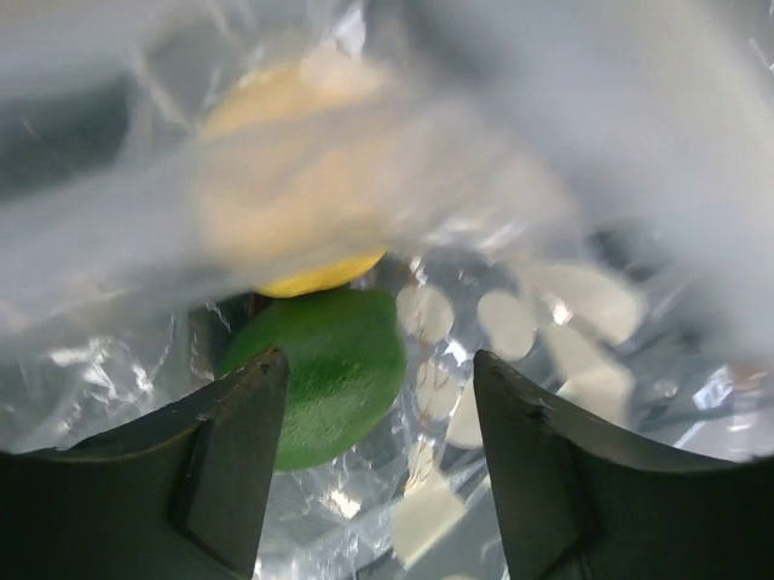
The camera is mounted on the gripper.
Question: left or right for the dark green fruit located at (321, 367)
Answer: left

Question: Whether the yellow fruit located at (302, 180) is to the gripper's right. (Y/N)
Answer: N

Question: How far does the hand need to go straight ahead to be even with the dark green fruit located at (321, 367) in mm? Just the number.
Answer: 13

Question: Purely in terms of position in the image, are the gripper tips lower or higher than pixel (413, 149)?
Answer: lower

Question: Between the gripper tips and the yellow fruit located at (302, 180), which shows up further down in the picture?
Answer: the gripper tips

